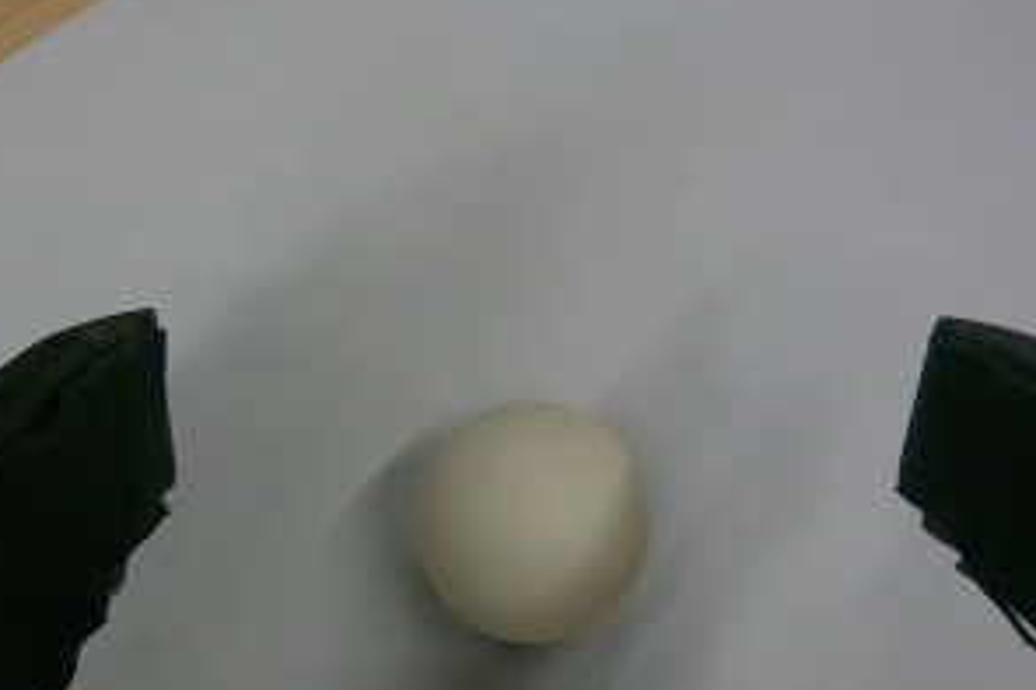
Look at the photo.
Operator: Give your best guess for how wide the smooth cream ball is.
A) 0.079 meters
B) 0.360 meters
C) 0.168 meters
D) 0.037 meters
Robot: D
Operator: The smooth cream ball is how far from the camera?
A) 0.111 meters
B) 0.055 meters
C) 0.078 meters
D) 0.159 meters
Robot: A
